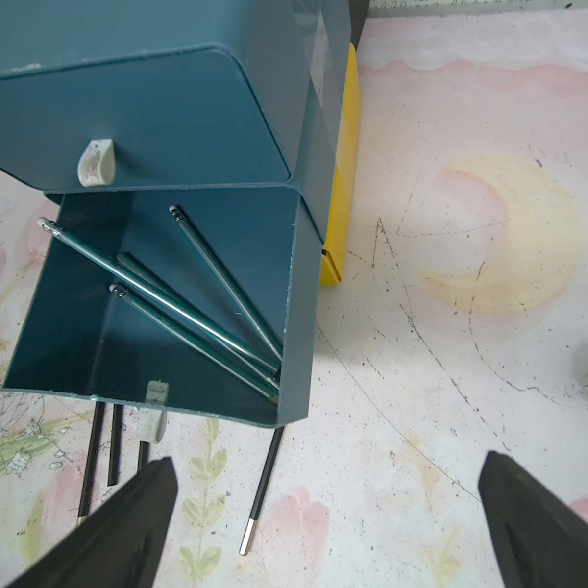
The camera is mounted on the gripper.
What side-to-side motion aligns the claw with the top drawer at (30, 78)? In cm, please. left by 12.2
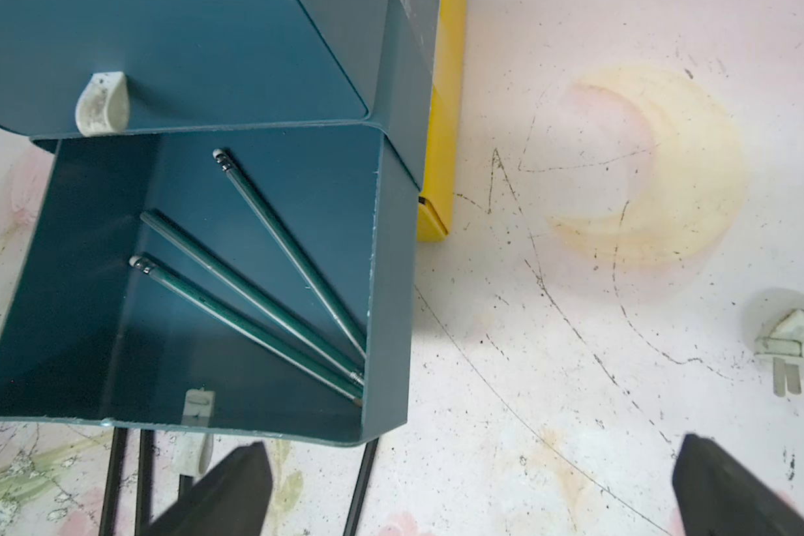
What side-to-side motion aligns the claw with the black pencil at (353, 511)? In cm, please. left by 7.2
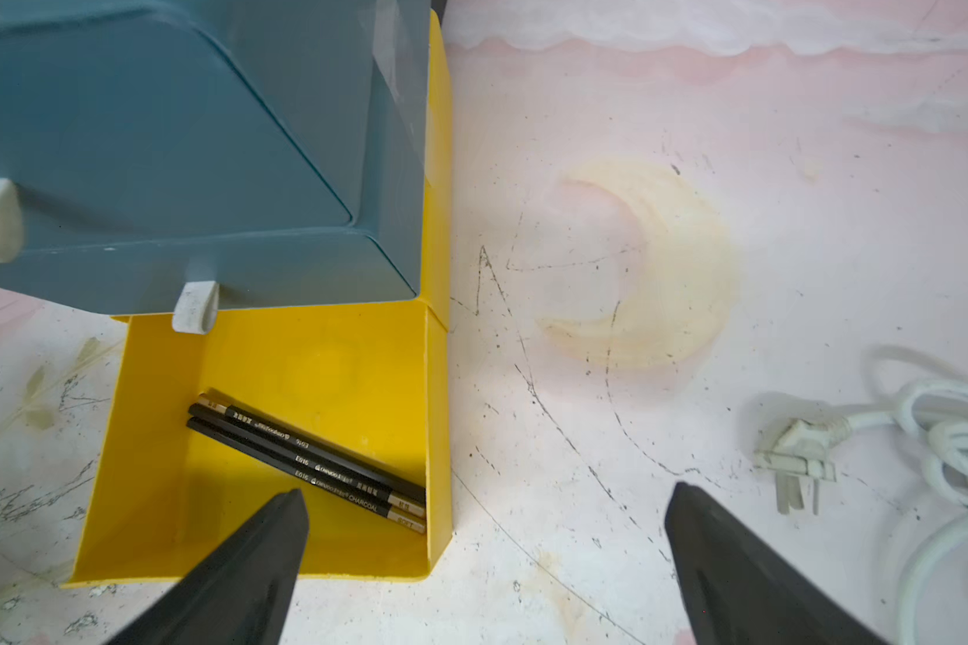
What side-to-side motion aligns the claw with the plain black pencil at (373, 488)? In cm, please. left by 6.9
